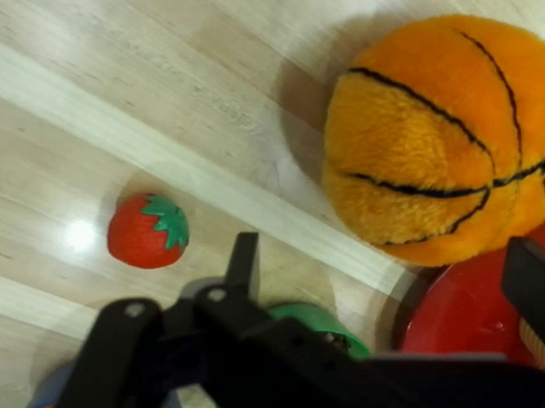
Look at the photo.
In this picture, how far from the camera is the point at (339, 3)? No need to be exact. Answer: approximately 26 centimetres
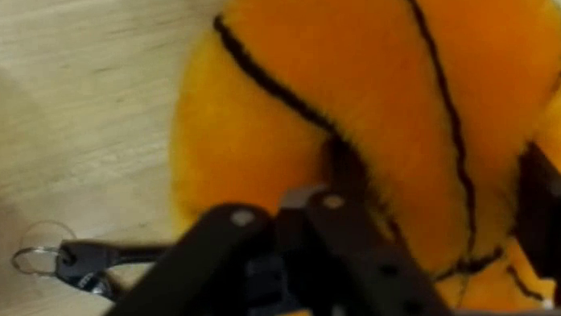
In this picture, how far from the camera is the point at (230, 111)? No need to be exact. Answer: approximately 15 centimetres
